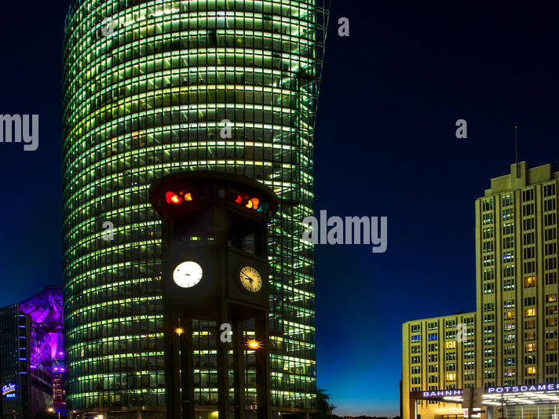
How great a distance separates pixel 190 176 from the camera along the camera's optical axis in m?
17.9

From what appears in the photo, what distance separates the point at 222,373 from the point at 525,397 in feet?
205

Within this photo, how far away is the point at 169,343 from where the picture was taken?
712 inches

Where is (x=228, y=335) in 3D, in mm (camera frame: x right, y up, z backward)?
(-1286, -3221, -18272)

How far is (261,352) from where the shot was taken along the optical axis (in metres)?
18.1

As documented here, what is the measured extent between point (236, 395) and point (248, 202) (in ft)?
16.2

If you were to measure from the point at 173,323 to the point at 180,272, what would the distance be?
1323mm

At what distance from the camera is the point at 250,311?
18.6 m

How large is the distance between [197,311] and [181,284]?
2.78 ft

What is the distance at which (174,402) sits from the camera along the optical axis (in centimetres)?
1780

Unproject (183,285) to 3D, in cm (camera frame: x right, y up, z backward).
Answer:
(-233, -186, -1769)

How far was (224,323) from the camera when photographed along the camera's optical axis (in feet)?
54.5

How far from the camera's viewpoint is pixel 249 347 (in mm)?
19553

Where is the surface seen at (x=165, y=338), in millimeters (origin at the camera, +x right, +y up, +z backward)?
(-2879, -3278, -18256)

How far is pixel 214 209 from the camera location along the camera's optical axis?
17.8 m

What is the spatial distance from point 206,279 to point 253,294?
144 cm

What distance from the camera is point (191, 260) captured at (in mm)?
17725
